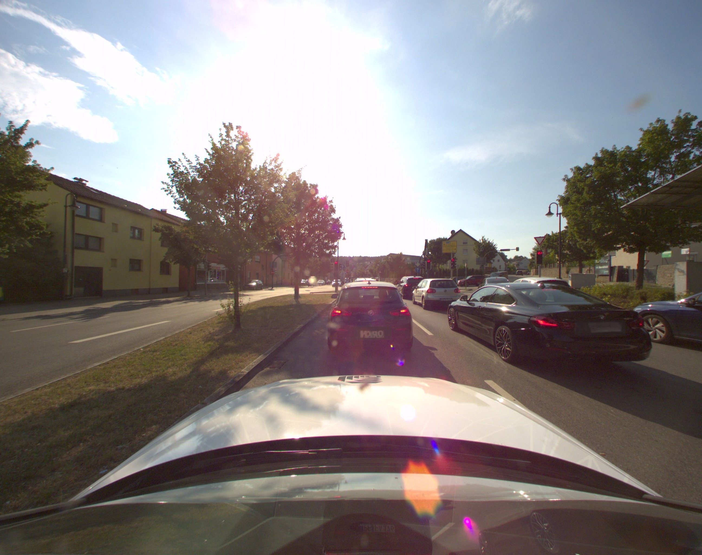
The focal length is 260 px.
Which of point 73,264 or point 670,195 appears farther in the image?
point 73,264

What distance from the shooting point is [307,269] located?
76952mm

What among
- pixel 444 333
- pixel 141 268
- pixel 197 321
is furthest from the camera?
pixel 141 268

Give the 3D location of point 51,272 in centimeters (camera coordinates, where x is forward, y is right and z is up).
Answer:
(1661, -1924, 19)

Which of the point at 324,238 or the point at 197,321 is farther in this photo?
the point at 324,238

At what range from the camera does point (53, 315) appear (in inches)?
475

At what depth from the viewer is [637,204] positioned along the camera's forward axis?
10.1 m

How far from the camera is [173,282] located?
89.6 ft

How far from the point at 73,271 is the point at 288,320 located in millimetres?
19027

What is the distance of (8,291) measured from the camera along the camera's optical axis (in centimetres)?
1475

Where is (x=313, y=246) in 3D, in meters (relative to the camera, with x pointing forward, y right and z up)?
(16.16, -2.63, 1.79)

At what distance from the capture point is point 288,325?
7621 mm

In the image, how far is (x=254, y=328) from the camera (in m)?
7.34

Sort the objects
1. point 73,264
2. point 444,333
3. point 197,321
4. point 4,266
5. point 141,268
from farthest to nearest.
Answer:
point 141,268 → point 73,264 → point 4,266 → point 197,321 → point 444,333

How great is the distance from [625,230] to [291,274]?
63.4 meters

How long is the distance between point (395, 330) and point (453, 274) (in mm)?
53779

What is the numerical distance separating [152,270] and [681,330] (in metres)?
32.0

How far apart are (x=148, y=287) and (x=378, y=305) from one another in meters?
27.2

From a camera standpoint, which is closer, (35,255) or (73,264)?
(35,255)

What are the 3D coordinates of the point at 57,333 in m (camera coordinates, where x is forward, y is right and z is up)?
(7.61, -8.64, -1.65)

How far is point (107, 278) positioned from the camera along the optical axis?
20139 millimetres

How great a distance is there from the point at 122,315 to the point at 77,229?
38.7 feet

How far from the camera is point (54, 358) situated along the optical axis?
16.8 feet
